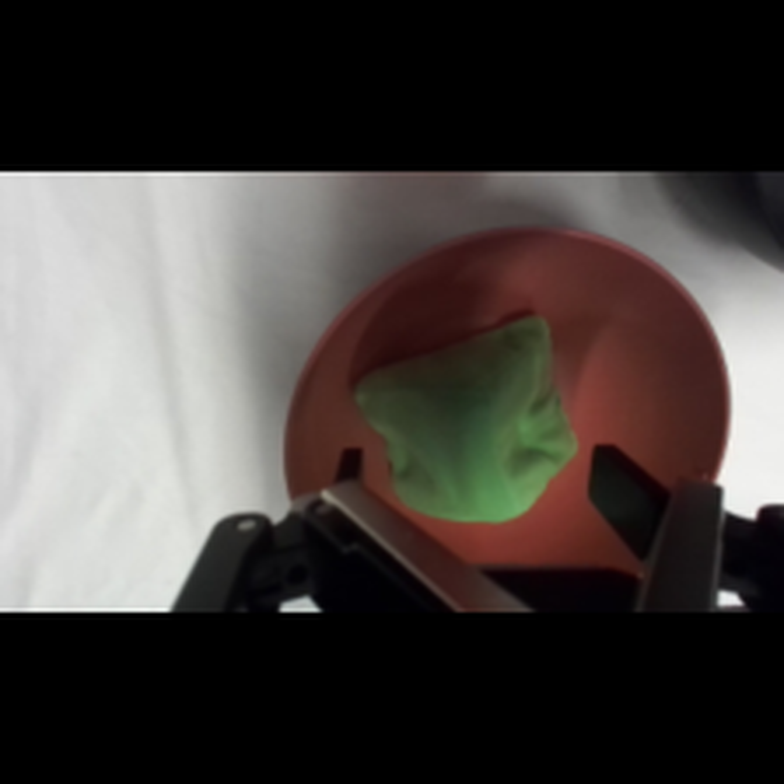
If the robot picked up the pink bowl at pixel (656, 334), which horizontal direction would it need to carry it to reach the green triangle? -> left
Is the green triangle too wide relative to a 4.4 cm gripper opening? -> yes
